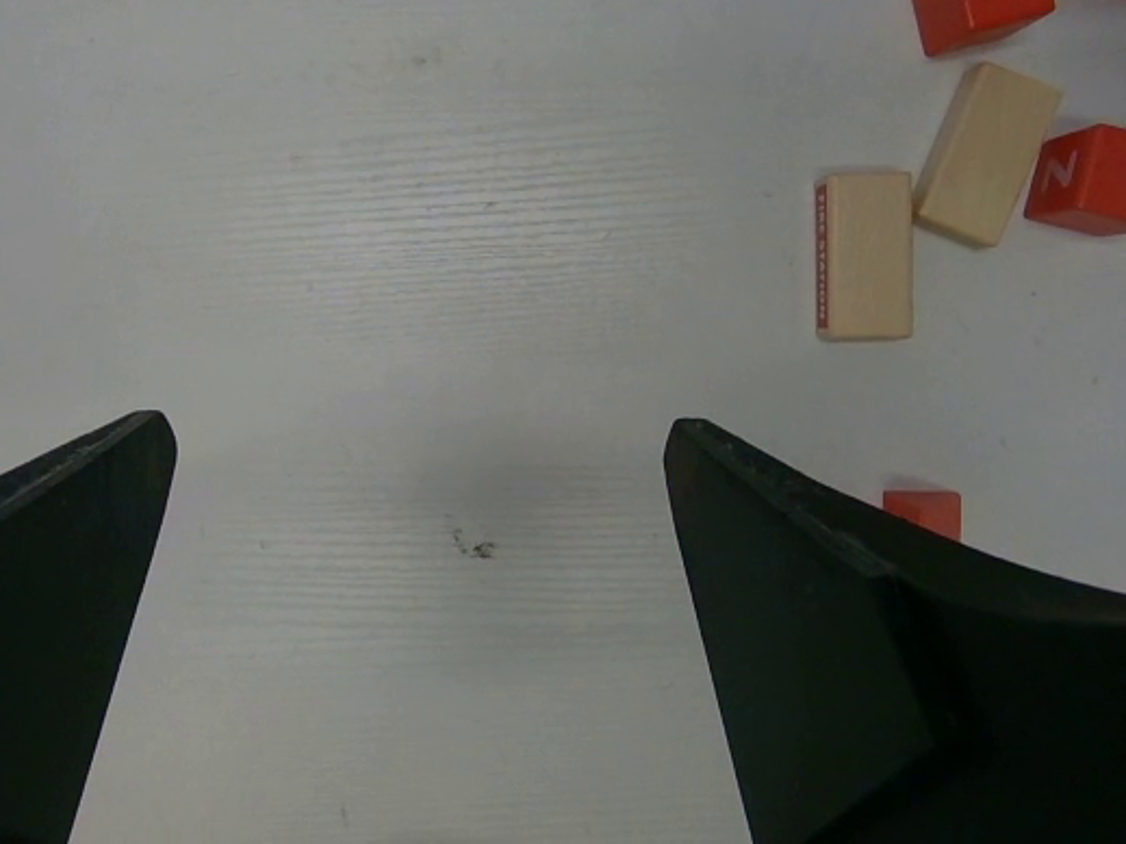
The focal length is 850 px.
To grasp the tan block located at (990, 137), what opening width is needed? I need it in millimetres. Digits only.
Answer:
33
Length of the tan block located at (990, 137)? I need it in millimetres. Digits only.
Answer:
60
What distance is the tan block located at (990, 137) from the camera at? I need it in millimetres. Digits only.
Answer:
295
